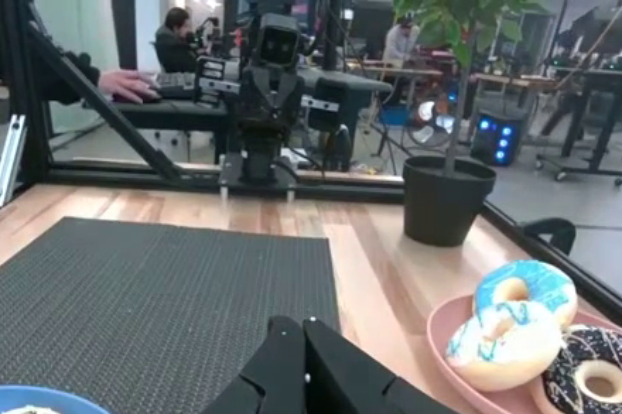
### For a person standing where the camera is and facing the same way, which hand, left or right, is farther from the large cyan-iced donut at [527, 280]?
left

### If the camera swivels sideways, in which direction, right or left, is the white donut at [505, 345] lost before it is ever centred?
left

